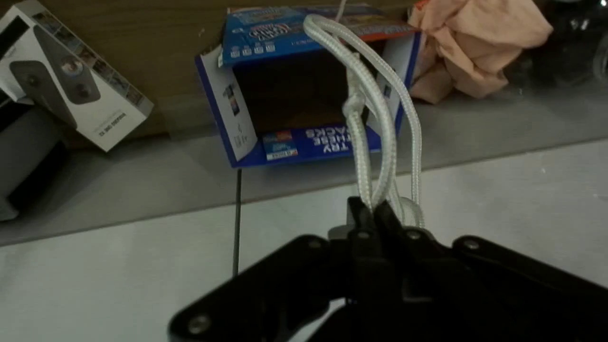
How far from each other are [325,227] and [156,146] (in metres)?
0.39

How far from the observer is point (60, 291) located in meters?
0.42

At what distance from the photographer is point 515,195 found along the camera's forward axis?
0.46 m

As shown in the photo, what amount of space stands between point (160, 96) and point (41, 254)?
317mm

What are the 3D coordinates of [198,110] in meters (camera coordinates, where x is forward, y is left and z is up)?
(0.653, 0.199, 0.117)

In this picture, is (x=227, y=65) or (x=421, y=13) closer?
(x=227, y=65)

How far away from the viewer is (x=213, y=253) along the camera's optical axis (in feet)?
1.44

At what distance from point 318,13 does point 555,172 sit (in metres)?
0.41

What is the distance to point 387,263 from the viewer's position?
0.336ft

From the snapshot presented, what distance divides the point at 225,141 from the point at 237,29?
0.16 metres

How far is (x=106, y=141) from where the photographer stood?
0.61m

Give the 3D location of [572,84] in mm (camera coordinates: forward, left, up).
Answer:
(642, -493, 164)

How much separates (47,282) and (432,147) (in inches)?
22.64

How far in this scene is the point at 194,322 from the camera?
3.33 inches

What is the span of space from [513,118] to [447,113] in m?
0.11

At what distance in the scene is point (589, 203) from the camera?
43.9 cm

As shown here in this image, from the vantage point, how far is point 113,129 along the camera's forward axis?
59.8 centimetres

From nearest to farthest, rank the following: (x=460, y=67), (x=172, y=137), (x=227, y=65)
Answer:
(x=227, y=65)
(x=460, y=67)
(x=172, y=137)

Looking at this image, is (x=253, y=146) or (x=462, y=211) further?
(x=253, y=146)

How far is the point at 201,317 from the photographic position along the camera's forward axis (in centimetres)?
8.6

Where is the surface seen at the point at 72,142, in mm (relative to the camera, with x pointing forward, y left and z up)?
(654, 436, 58)

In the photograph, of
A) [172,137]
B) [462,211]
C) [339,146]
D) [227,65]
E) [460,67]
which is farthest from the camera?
[172,137]
